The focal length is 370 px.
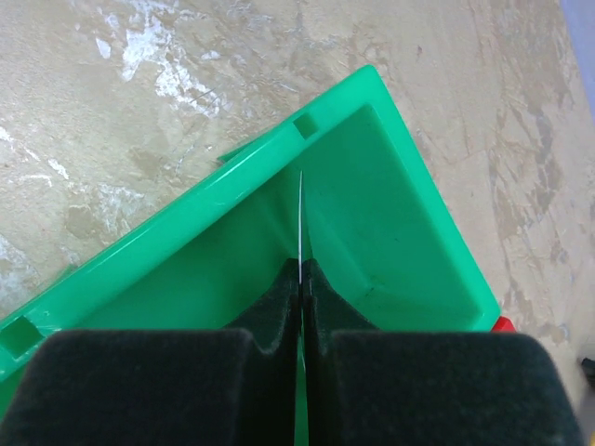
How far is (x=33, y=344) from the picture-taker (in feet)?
0.267

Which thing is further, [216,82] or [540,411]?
[216,82]

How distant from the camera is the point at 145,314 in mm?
159

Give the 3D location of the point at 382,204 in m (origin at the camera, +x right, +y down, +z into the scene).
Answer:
(0.032, -0.009, 0.150)

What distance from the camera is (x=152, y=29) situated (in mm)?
162

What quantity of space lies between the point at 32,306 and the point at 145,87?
113 millimetres

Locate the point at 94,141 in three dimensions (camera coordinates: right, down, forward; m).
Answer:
(-0.088, -0.036, 0.152)

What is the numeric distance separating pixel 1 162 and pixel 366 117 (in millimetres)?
138

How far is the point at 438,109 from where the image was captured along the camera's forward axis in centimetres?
24.7

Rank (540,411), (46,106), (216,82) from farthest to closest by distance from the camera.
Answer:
(216,82) > (46,106) > (540,411)

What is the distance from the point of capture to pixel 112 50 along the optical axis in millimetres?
155

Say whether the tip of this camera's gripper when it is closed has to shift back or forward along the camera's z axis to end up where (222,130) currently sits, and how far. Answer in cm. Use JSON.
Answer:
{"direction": "forward", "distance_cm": 2.8}

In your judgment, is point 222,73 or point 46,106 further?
point 222,73

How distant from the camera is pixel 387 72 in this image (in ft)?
0.740

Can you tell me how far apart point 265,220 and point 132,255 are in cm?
9.3

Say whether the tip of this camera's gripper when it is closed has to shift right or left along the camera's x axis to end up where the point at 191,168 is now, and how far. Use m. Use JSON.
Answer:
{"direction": "left", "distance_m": 0.051}

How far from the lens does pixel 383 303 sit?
0.635 feet

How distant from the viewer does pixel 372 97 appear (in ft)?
0.386

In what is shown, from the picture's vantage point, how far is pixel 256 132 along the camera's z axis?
0.186 m

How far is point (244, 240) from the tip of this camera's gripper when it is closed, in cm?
4.0

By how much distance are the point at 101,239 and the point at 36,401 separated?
0.139 meters

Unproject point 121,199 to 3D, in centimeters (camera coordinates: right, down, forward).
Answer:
(-7.9, -1.2, 15.7)

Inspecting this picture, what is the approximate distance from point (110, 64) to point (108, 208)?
62 mm

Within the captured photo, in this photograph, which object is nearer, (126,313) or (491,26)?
(126,313)

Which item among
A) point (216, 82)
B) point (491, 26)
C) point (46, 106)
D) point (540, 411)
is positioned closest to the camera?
point (540, 411)

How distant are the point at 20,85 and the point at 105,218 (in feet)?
0.194

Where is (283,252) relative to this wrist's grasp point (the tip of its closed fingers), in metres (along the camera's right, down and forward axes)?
(-0.009, -0.003, 0.037)
